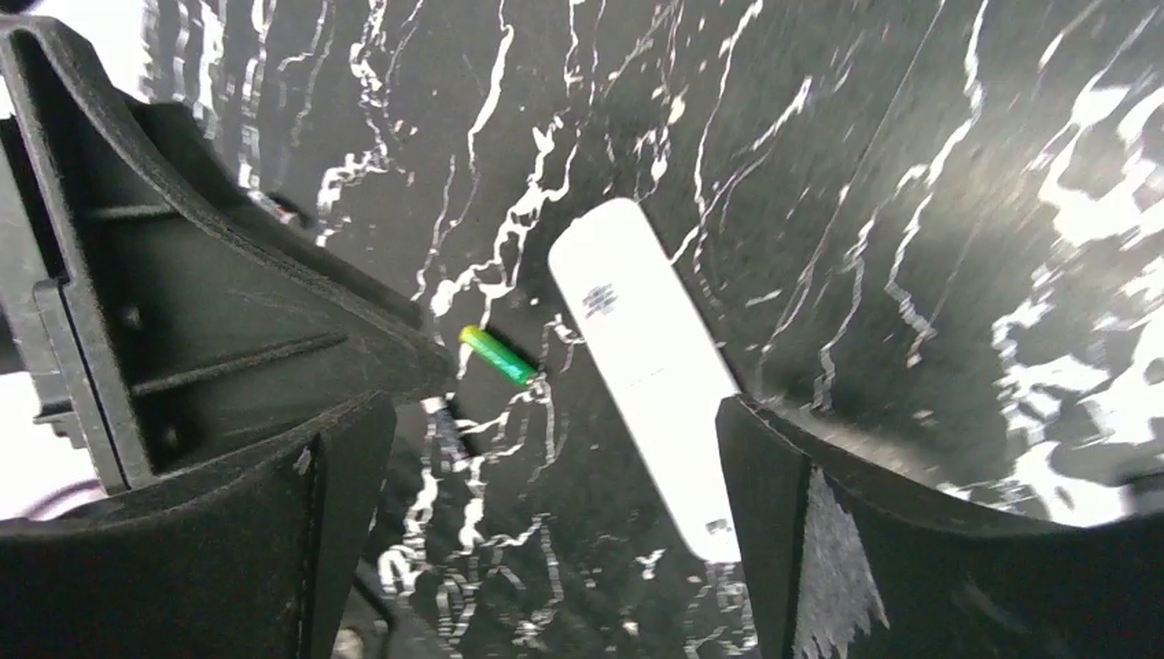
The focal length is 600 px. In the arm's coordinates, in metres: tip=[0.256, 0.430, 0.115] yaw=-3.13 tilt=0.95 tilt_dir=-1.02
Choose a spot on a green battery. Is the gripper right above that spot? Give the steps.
Green battery: at (486, 346)
Going straight down, the gripper lands at: (695, 363)
Gap right in the image ≈ -0.105 m
Gap up in the image ≈ -0.001 m
Image right, in the arm's axes = (cos(yaw), sin(yaw)) = (cos(-3.13), sin(-3.13)) = (-1.000, -0.012)
Image up, in the arm's axes = (-sin(yaw), cos(yaw)) = (0.012, -1.000)
Move = gap right · image right + gap up · image up = -0.105 · (-1.000, -0.012) + (-0.001) · (0.012, -1.000) = (0.105, 0.002) m
Target = tip + move = (0.256, 0.430) + (0.105, 0.002) = (0.361, 0.432) m
Length of the move = √(0.105² + 0.002²) = 0.105 m
Lined up (within 0.02 m)? 0.105 ≥ 0.02, so no
